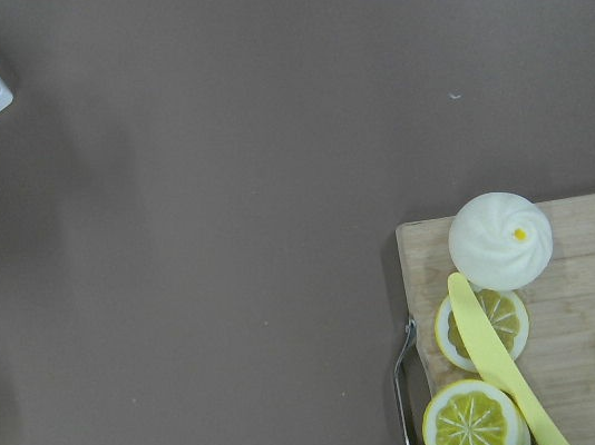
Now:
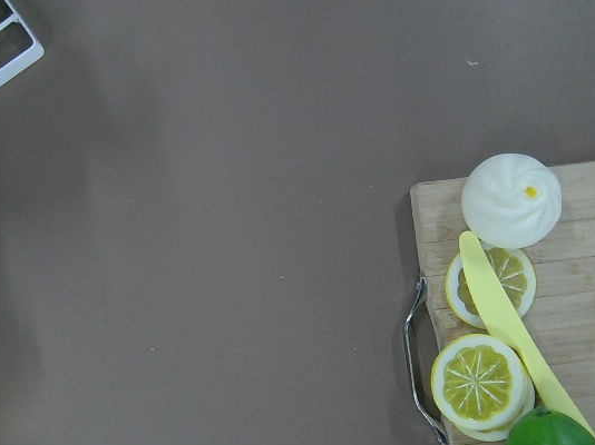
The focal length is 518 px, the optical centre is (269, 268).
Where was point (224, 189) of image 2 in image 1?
[204, 234]
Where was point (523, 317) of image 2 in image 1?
[516, 359]
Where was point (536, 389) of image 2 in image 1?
[532, 435]
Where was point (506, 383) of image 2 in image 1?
[500, 429]
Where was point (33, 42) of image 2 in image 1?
[1, 90]
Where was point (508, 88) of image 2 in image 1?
[493, 120]
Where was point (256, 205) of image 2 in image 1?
[238, 249]
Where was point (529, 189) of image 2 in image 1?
[518, 232]
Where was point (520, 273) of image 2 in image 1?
[512, 314]
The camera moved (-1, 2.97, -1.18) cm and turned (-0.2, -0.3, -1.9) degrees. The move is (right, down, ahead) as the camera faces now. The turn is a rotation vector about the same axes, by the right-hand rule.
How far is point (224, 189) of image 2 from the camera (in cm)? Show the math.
Same point in image 1: (204, 234)
Lens distortion: small
With the camera's turn undone = (204, 234) rotated by (0.2, 0.3, 1.9) degrees = (208, 230)
Shift in y = 230 - 189 = 41 px
Pixels from centre = 230 - 268 = -38 px
Depth = (focal length * move down - pixels from centre * move ahead) / shift = (518 * 2.97 - (-38) * (-1.18)) / 41 = (1538.46 - 44.84) / 41 = 1493.62 / 41 = 36.4 cm
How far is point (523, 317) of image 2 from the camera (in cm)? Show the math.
Same point in image 1: (516, 359)
Lens distortion: small
With the camera's turn undone = (516, 359) rotated by (0.2, 0.3, 1.9) degrees = (516, 366)
Shift in y = 366 - 317 = 49 px
Pixels from centre = 366 - 268 = 98 px
Depth = (focal length * move down - pixels from centre * move ahead) / shift = (518 * 2.97 - 98 * (-1.18)) / 49 = (1538.46 - (-115.64)) / 49 = 1654.1 / 49 = 33.8 cm
